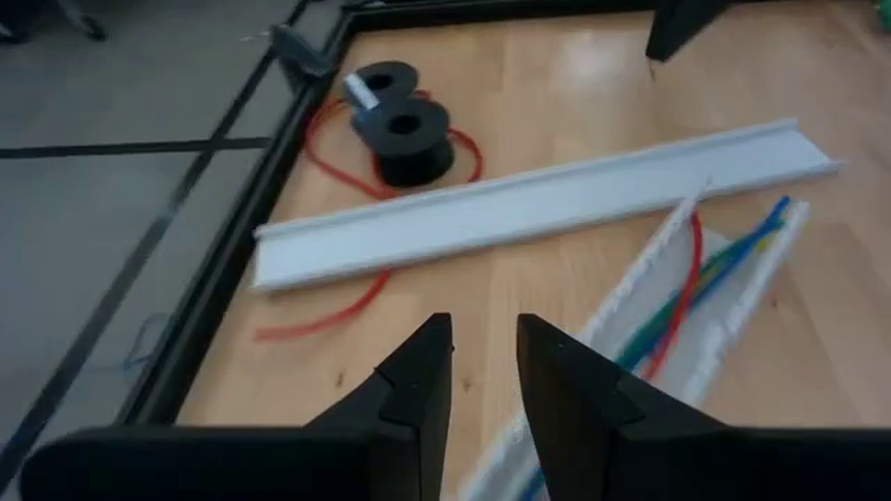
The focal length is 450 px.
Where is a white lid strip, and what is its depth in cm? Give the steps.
Pixel: (529, 209)
Edges: (257, 261), (814, 144)
Size in the image = sqrt((814 - 257)**2 + (261 - 144)**2) = 569 px
Real size ~ 39.4 cm
Distance = focal length * real size / size in the image = 450 * 39.4 / 569 = 31.2 cm
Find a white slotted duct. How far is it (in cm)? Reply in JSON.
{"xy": [655, 301], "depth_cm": 25.5}
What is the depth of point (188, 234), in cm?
142.9
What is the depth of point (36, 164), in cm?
177.9
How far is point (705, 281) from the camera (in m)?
0.26
